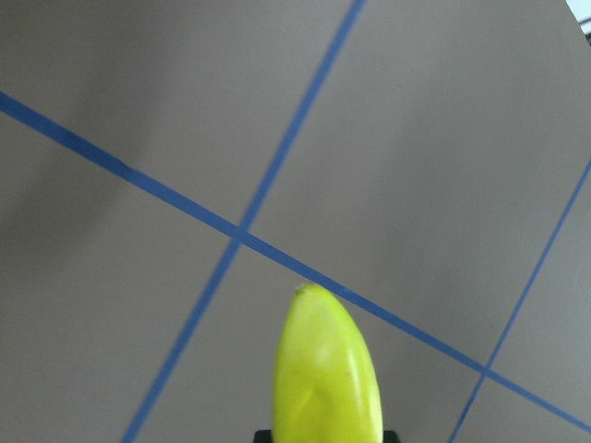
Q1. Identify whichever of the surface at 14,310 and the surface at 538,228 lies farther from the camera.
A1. the surface at 538,228

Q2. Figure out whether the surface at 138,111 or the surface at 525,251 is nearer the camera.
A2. the surface at 138,111

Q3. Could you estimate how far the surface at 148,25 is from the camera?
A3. about 30.6 centimetres

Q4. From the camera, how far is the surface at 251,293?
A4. about 38.3 centimetres

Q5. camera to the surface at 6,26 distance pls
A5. about 26.8 centimetres

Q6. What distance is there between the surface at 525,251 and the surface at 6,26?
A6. about 59.4 centimetres

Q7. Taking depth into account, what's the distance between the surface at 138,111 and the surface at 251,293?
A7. about 17.8 centimetres

